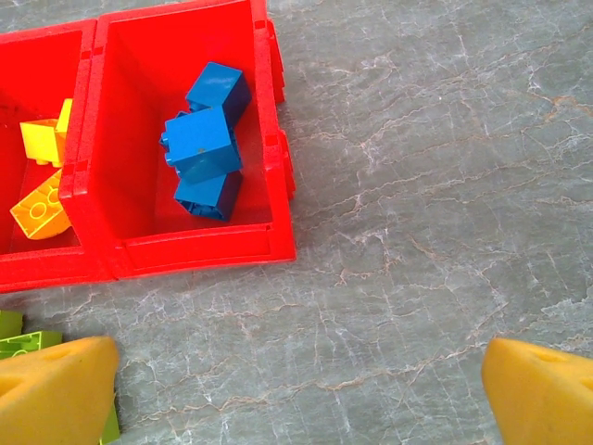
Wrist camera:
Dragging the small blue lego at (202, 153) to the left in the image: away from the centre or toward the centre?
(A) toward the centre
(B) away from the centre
(B)

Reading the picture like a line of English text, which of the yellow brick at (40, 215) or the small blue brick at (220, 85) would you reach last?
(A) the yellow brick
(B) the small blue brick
(B)

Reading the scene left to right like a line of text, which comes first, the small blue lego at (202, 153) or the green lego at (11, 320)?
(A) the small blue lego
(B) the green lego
(B)

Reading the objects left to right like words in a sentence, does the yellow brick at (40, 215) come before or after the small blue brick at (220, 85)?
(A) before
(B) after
(A)

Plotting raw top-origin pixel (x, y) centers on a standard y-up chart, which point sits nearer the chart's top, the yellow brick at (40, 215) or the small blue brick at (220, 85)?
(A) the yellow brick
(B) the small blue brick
(A)

